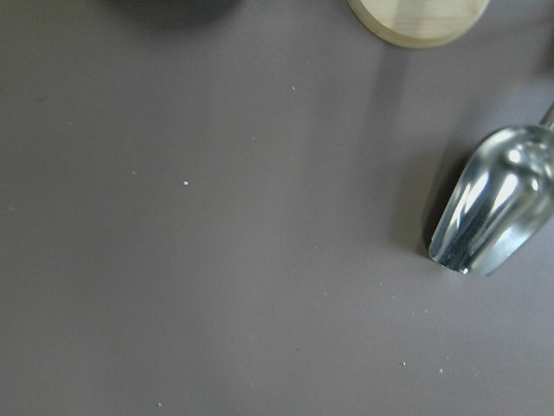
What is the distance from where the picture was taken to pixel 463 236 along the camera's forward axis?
0.359 m

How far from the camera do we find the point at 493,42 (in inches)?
15.01

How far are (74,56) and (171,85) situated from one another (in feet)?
0.267

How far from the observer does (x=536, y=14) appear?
0.386m

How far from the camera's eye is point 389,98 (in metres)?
0.370

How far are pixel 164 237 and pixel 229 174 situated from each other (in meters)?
0.079

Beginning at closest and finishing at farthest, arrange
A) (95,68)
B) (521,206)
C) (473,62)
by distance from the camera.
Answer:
(95,68) → (521,206) → (473,62)

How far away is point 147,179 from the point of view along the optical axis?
13.56 inches

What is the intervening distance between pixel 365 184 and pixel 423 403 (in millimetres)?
223

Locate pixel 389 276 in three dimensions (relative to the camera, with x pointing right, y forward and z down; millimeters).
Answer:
(106, 380, 66)

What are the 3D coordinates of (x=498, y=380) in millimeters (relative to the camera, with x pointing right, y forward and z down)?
(221, 401, 174)

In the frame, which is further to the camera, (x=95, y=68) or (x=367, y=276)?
(x=367, y=276)

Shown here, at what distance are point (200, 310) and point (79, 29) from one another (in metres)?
0.258

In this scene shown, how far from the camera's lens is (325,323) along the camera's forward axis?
0.373m

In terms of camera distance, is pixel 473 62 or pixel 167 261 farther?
pixel 473 62

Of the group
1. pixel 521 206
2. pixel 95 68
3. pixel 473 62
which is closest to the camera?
pixel 95 68

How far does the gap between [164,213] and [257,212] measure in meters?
0.081

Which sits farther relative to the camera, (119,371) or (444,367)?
(444,367)

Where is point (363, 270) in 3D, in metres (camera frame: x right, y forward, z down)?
(0.081, 0.376, 0.060)

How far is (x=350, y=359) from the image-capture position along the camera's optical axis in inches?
14.89

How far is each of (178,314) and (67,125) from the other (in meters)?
0.186

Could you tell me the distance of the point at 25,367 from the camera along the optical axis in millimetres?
339

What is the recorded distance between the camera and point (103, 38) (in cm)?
33.3
